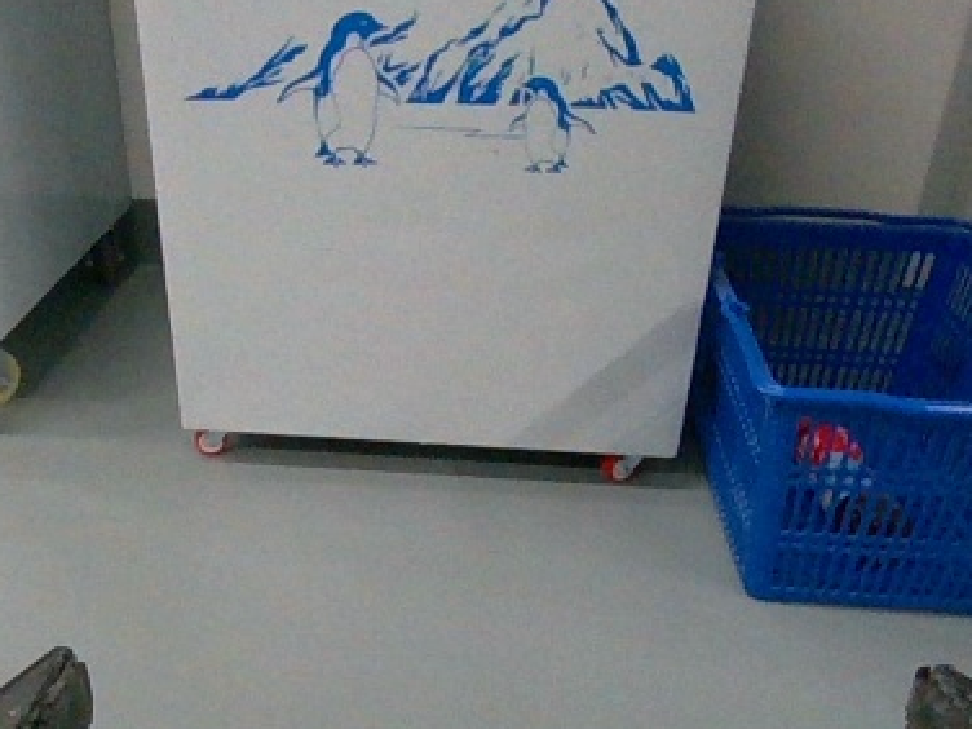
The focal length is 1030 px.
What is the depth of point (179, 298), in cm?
97.5
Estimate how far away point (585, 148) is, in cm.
87.5
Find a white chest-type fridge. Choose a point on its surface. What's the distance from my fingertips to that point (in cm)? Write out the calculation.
Where the fingertips would meet: pixel (495, 693), depth ≈ 10.2 cm
White chest-type fridge: pixel (443, 68), depth ≈ 85.0 cm
Forward = object depth - fingertip depth = 85.0 - 10.2 = 74.8 cm
Right of the fingertips ≈ 2.3 cm
Down from the fingertips ≈ -35.9 cm
Distance = sqrt(forward^2 + right^2 + down^2) = sqrt(74.8^2 + 2.3^2 + (-35.9)^2) = 83.0 cm
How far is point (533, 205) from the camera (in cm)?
90.4
